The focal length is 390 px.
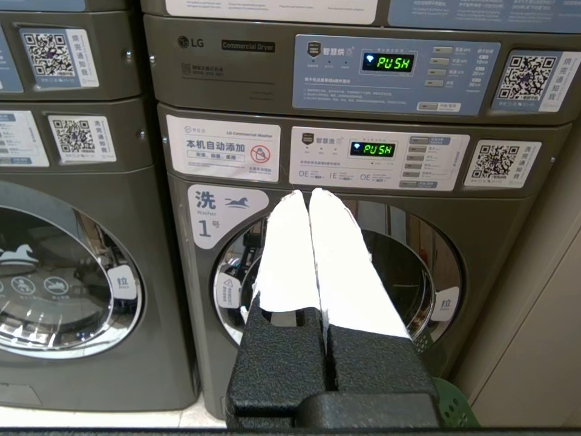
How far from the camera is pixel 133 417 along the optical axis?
3.954 ft

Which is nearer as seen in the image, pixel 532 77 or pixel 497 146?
pixel 532 77

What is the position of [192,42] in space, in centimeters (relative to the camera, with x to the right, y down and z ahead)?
(-14.1, -25.4, 56.2)

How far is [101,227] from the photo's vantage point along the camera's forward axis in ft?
2.596

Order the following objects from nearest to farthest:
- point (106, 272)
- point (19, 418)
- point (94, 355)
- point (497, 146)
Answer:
point (497, 146) → point (106, 272) → point (94, 355) → point (19, 418)

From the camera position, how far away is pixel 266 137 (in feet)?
2.099

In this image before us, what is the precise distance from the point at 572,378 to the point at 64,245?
123.0 cm

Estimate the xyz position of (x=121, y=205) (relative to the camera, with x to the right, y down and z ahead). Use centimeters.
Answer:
(-33.3, -2.5, 76.3)

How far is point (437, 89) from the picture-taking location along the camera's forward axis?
1.918 ft

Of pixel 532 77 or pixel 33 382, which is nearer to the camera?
pixel 532 77

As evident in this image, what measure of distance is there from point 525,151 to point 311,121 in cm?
35.7

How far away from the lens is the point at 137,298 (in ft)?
2.999

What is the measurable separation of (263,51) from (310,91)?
0.295ft

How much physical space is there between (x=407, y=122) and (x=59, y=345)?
0.993m

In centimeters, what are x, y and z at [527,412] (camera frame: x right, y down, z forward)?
(63.5, 52.2, 106.9)

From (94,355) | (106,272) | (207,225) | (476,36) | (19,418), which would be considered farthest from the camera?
(19,418)

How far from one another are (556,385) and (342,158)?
846mm

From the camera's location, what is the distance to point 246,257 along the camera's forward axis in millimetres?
801

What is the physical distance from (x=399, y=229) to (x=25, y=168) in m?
0.700

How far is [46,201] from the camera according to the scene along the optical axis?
2.458 feet

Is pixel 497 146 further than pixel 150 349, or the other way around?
pixel 150 349

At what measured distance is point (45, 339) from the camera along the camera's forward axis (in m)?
0.983

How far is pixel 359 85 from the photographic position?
0.582 meters
